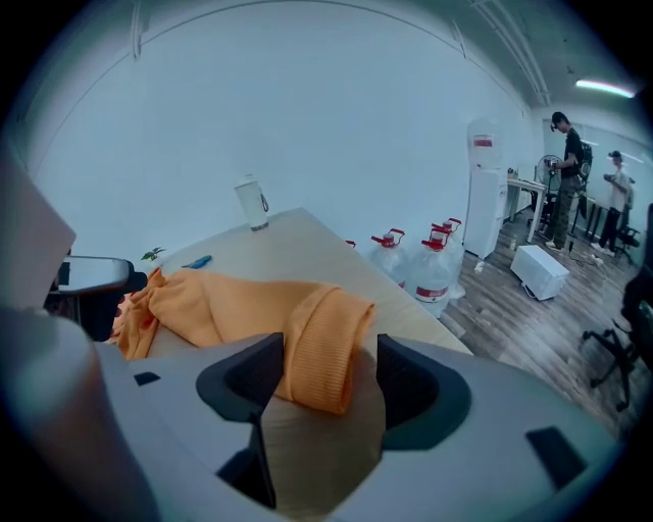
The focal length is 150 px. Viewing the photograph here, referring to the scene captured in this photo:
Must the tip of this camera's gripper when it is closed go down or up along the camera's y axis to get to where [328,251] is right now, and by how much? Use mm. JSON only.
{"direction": "up", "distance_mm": 69}

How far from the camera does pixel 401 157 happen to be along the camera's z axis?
32.28 inches

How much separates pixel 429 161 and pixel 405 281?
0.882 m

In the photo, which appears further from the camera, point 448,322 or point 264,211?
point 448,322

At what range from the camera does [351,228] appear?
93.0cm

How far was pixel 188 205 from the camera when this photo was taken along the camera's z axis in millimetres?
591

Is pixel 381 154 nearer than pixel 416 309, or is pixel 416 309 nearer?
pixel 416 309

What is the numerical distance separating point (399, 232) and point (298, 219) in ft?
2.000

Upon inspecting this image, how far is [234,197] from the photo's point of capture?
2.160 ft

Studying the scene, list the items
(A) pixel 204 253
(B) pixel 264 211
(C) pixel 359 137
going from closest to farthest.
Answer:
(A) pixel 204 253 → (B) pixel 264 211 → (C) pixel 359 137

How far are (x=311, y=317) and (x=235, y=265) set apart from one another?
0.266 meters

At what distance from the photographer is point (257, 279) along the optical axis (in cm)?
23.7

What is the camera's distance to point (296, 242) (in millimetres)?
349

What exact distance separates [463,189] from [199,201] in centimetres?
200.1

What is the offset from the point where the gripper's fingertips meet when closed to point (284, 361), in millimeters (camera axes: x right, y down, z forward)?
(-26, 24, -3)

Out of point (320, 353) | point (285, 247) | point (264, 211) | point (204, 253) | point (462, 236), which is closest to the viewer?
point (320, 353)

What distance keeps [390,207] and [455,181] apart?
779 millimetres

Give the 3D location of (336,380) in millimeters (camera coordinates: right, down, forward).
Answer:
(6, 88, 96)

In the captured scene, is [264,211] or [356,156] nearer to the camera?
[264,211]

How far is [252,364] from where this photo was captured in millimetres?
71

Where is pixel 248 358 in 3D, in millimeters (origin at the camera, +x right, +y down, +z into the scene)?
(-42, 52, 68)

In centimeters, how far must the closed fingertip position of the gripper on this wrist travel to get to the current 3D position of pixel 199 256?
54.9

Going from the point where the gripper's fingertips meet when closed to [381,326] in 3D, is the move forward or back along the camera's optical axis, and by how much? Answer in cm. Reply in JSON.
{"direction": "forward", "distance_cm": 3.0}

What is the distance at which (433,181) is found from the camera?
963 millimetres

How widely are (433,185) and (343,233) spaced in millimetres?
821

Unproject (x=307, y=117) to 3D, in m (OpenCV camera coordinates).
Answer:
(-0.099, -0.701, 0.595)

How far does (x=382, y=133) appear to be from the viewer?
72.3 centimetres
